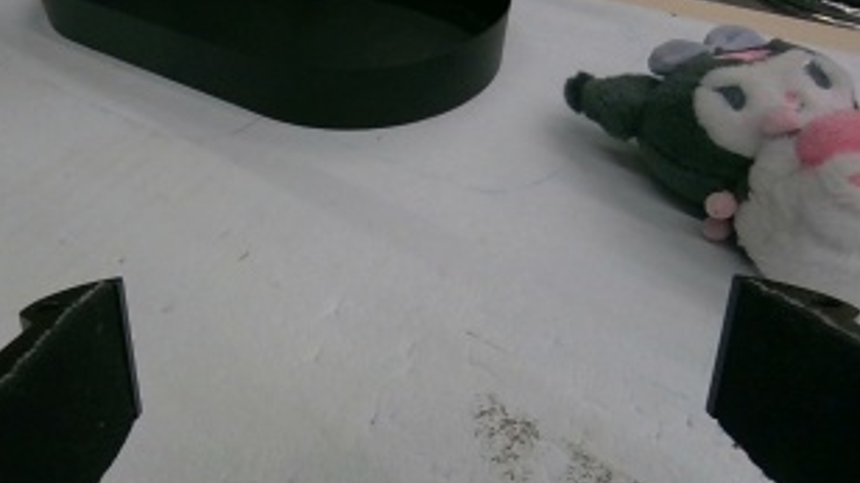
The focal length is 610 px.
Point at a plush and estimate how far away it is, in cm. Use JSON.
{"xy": [808, 177], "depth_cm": 17.0}
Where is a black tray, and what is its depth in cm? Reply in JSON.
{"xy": [333, 34], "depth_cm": 33.3}
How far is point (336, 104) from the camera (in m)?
0.262
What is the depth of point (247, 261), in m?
0.215
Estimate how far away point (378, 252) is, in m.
0.216
